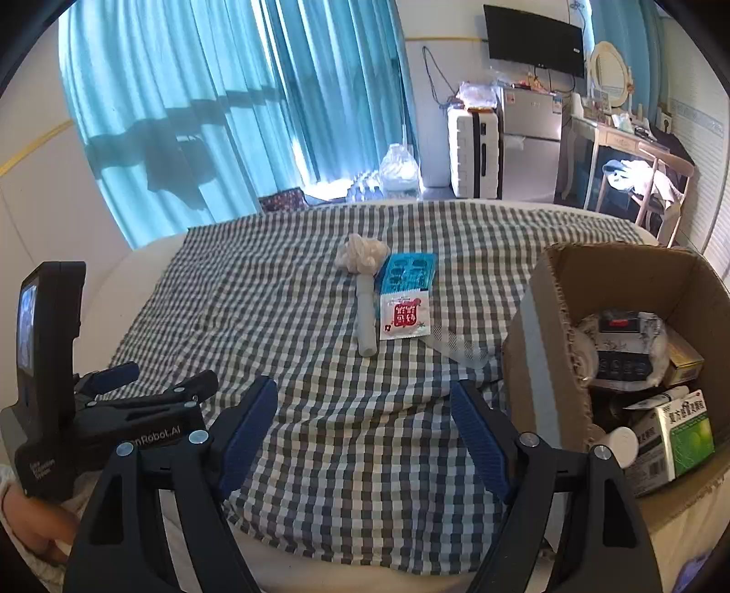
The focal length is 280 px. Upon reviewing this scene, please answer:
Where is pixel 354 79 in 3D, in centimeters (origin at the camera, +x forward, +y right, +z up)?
(152.3, -7.3, 161.1)

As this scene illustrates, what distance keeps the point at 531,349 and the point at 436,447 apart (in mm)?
132

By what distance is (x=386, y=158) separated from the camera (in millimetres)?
1480

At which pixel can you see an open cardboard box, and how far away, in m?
[543, 319], 0.176 m

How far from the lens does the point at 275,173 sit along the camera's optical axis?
176.2cm

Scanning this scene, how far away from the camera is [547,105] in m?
1.05

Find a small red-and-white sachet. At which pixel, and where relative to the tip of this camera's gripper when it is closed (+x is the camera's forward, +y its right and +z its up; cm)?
[403,315], offset (21.8, 4.6, 2.5)

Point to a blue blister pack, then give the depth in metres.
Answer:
(406, 273), 0.373 metres

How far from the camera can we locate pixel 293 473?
25.2 centimetres

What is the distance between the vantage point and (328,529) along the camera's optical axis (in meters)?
0.20

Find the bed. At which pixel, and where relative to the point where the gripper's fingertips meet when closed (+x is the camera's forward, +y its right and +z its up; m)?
[137,278], offset (0.453, -0.624, 0.114)

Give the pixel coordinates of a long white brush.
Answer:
(365,314)

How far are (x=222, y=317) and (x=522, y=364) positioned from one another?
1.414ft

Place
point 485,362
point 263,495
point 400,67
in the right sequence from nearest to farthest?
point 263,495, point 485,362, point 400,67

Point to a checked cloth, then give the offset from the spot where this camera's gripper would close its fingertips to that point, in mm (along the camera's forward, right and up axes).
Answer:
[319, 411], offset (169, -52, -81)

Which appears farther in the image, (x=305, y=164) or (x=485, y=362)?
(x=305, y=164)

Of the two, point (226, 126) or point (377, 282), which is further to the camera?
point (226, 126)

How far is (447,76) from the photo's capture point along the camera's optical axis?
1.35 metres

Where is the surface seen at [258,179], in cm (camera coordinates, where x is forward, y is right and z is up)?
(162.5, -69.6, 83.7)

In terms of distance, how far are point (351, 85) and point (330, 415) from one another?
2.12 m

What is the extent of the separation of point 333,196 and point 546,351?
77.75 inches

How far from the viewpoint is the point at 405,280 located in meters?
0.37

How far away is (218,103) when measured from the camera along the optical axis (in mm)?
1012
